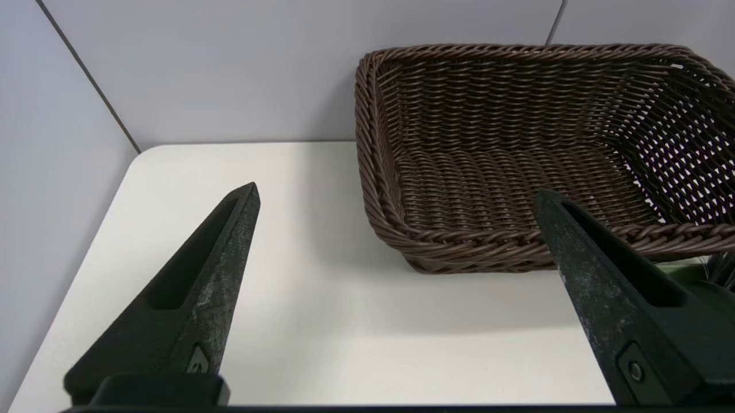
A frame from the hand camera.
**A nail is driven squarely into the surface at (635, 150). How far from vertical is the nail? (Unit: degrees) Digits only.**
71

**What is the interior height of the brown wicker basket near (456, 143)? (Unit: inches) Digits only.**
4

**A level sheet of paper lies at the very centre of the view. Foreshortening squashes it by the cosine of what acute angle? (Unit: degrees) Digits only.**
38

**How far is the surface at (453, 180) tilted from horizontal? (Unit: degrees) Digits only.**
1

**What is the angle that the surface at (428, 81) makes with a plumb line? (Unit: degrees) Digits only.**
8

